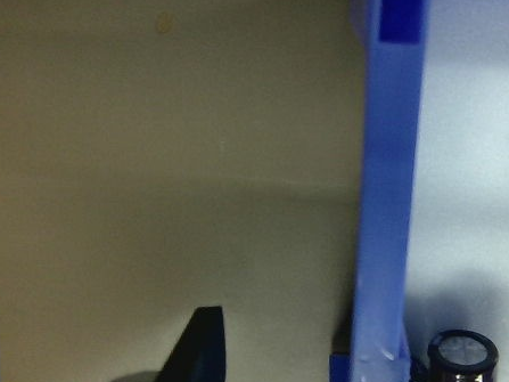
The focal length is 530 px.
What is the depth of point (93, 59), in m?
0.24
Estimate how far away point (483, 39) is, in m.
0.22
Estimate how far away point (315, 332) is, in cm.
27.2
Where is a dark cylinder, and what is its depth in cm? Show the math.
Location: (461, 373)
Edge pixels: (428, 376), (493, 376)
Apparent span = 493 − 428 = 65 px
Actual span ≈ 2.7 cm
Distance from the camera = focal length × actual span / apparent span = 530 × 2.7 / 65 = 22.0 cm
